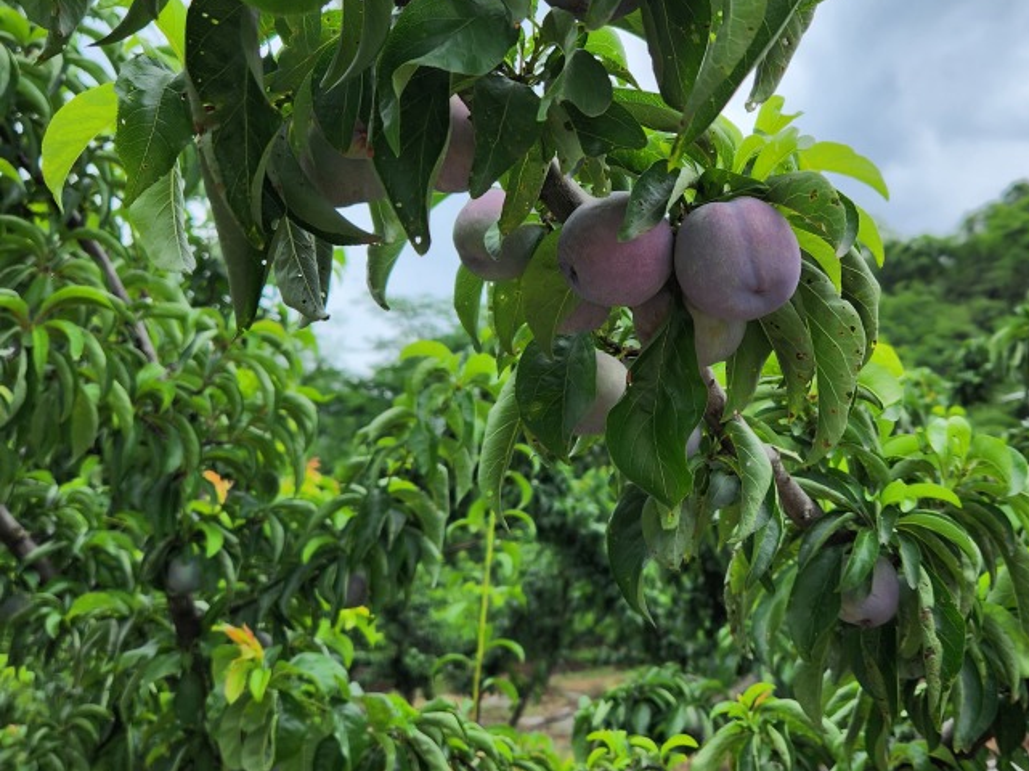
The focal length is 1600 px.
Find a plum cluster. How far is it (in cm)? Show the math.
Pixel: (647, 270)
Edges: (461, 261), (798, 280)
Apparent size = √((798 - 461)² + (280 - 261)²) = 338 px
Actual size ≈ 14.0 cm
Distance from the camera = focal length × actual size / apparent size = 1600 × 14.0 / 338 = 66.3 cm
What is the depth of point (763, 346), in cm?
75.0
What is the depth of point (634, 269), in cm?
66.0
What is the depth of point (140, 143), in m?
0.668
